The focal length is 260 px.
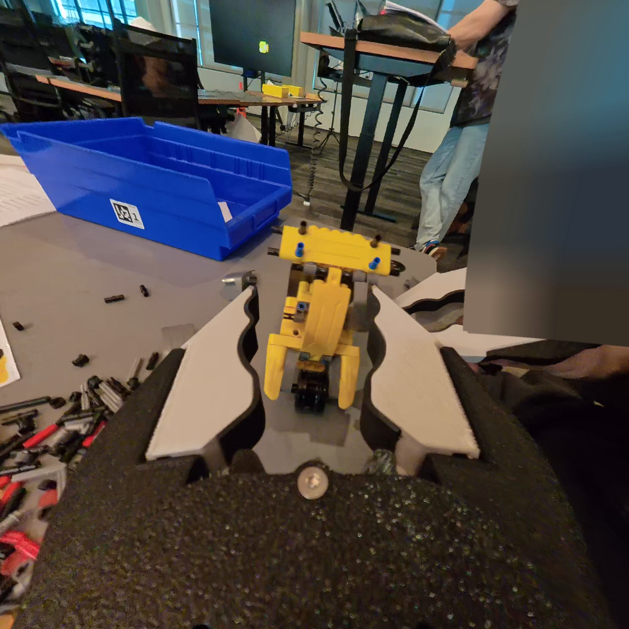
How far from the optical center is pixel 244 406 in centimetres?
7.1

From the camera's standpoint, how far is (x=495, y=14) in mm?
1115

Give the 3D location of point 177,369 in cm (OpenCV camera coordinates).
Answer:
(-4.3, 1.7, 8.2)

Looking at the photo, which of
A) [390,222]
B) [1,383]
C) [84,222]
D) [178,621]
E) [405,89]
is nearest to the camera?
[178,621]

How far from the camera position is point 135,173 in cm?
28.8

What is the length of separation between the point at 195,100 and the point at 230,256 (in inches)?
79.22

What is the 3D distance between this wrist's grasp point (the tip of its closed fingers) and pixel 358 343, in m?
0.131

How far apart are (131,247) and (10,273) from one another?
111 mm

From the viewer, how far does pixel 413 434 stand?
2.56 inches

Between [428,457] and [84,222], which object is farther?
[84,222]

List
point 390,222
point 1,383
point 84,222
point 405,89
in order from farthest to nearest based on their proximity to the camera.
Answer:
1. point 390,222
2. point 405,89
3. point 84,222
4. point 1,383

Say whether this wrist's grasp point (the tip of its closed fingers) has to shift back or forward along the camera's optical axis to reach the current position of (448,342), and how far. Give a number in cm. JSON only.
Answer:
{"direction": "forward", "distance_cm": 2.2}

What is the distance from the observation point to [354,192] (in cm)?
153.1

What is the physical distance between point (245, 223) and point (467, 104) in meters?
1.602

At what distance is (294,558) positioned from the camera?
0.139ft

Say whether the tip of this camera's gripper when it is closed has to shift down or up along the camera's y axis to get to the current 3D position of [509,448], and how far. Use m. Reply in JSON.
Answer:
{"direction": "down", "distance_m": 0.046}

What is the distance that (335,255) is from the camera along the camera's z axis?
0.158 metres

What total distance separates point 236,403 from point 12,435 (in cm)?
19.8

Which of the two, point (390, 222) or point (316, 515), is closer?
point (316, 515)

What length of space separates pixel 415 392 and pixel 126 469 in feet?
0.240

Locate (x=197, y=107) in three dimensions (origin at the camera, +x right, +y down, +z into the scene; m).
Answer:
(-0.780, -1.378, 1.758)

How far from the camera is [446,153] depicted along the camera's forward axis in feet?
5.149

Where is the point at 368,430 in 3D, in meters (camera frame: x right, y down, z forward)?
(0.015, 0.033, 0.075)

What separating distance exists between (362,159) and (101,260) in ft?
4.749

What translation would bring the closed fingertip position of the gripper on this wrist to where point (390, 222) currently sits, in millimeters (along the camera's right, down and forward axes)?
(736, -885, 2421)

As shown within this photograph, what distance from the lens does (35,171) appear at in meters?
0.336

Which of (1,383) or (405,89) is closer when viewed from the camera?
(1,383)
